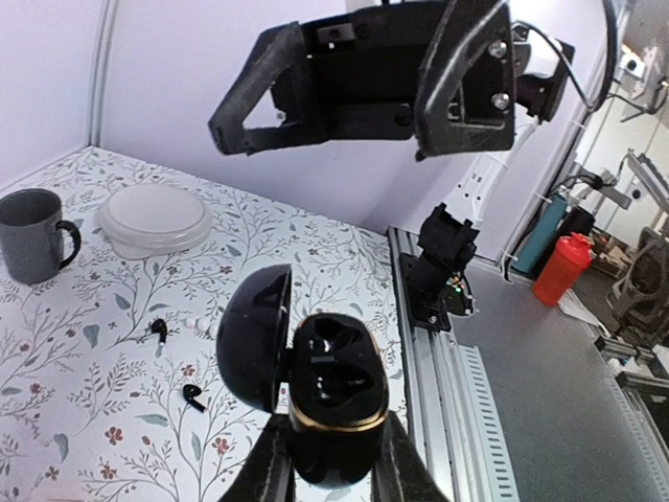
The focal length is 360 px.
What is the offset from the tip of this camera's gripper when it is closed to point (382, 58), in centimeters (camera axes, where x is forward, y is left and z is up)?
(6.1, -2.4, 14.2)

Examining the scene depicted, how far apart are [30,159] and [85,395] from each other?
0.54 m

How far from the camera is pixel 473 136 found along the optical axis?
110mm

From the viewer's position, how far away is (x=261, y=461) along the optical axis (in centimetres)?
6.4

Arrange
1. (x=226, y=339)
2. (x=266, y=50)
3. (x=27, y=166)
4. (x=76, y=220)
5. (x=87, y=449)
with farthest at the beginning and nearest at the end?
1. (x=27, y=166)
2. (x=76, y=220)
3. (x=87, y=449)
4. (x=266, y=50)
5. (x=226, y=339)

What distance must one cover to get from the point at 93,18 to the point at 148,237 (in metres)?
0.54

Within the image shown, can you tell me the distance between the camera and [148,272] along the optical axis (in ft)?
1.38

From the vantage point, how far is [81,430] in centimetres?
22.6

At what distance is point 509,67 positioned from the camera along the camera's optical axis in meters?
0.12

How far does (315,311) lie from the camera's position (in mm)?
468

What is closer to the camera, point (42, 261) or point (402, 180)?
point (42, 261)

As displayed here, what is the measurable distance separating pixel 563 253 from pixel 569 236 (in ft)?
0.39

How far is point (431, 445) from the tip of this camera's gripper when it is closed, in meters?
0.31

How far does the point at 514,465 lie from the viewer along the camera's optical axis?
32.6 centimetres

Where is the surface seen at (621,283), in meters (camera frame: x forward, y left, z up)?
(2.028, -2.149, -0.279)

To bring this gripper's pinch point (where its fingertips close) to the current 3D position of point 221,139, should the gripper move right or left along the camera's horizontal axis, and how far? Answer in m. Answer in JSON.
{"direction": "left", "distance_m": 0.041}

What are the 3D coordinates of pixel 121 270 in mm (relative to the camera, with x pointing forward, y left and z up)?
(405, 270, -31)

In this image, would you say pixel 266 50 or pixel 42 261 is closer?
pixel 266 50

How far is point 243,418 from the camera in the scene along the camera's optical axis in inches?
11.89

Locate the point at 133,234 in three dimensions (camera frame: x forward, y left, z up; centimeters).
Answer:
(43.5, 27.0, 1.6)

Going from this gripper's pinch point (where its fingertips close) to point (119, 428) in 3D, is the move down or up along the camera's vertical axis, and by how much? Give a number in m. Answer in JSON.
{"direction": "down", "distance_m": 0.107}

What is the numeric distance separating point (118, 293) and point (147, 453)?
0.672 ft

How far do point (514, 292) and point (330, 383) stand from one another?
2.460ft

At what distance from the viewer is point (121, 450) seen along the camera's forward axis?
23.0cm

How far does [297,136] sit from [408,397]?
1.102ft

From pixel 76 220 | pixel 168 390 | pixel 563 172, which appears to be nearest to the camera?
pixel 168 390
